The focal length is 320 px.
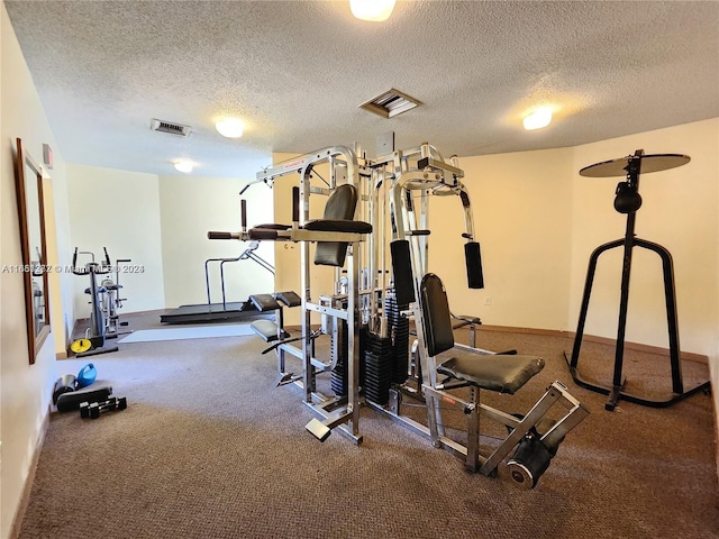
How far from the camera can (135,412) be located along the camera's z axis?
2334mm

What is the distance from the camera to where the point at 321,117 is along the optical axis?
9.84 feet

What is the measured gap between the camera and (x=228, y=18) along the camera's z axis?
5.50 ft

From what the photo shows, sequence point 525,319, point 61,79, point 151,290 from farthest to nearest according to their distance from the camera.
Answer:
point 151,290 → point 525,319 → point 61,79

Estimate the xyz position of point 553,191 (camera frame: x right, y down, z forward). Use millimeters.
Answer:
(2491, -1003, 4082)

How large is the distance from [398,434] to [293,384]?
43.1 inches

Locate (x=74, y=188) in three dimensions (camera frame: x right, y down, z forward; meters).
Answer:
(-4.31, -1.23, 4.80)

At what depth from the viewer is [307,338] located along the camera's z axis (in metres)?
2.39

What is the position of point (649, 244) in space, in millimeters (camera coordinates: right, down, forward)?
(2241, -195, 2451)

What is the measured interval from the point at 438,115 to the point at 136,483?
3.42m

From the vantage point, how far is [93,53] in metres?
1.97

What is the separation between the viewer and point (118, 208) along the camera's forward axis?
519 cm

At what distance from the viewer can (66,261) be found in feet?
12.8

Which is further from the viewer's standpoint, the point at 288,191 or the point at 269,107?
the point at 288,191

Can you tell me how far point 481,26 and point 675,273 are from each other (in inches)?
134

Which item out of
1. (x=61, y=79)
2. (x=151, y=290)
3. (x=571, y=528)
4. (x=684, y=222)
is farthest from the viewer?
(x=151, y=290)

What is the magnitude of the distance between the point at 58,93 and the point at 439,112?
10.2 ft

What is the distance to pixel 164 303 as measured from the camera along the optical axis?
5.76m

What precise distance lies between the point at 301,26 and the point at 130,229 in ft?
16.6

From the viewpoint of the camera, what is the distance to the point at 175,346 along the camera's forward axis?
3854 mm

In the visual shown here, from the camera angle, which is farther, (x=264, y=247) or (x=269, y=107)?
(x=264, y=247)

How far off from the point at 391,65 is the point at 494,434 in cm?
253

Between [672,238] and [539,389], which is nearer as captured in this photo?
[539,389]
